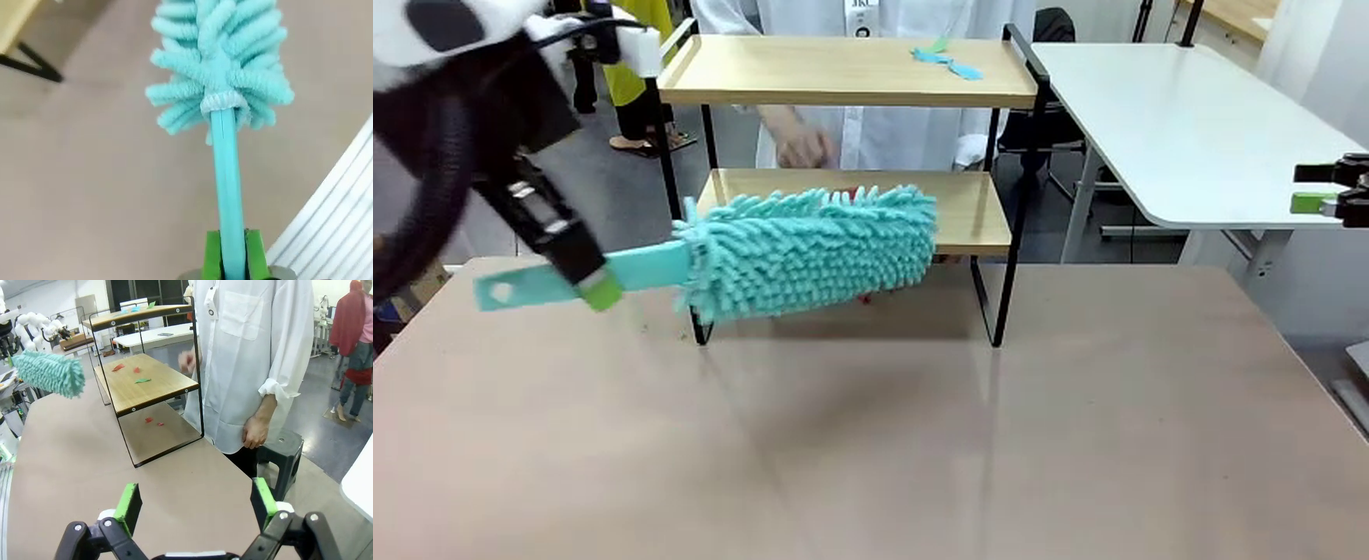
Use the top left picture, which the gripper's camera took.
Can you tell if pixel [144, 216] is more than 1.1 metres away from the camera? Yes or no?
no
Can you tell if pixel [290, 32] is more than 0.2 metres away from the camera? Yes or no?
yes
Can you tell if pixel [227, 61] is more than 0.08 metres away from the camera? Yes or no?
yes
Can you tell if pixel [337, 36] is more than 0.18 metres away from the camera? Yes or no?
yes
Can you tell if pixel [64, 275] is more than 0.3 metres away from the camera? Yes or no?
yes
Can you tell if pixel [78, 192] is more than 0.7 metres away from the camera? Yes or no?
no
